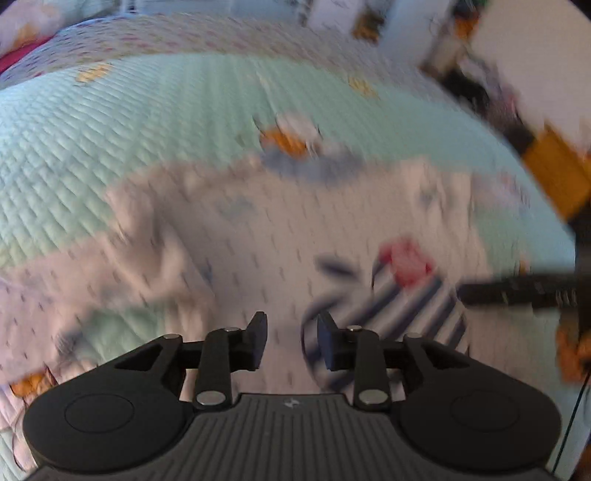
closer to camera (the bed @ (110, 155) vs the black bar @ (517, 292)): the black bar
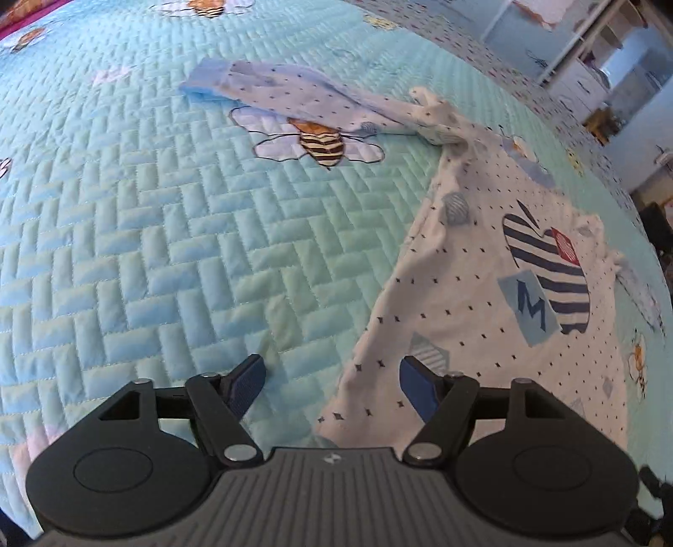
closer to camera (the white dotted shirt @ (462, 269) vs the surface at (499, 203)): the white dotted shirt @ (462, 269)
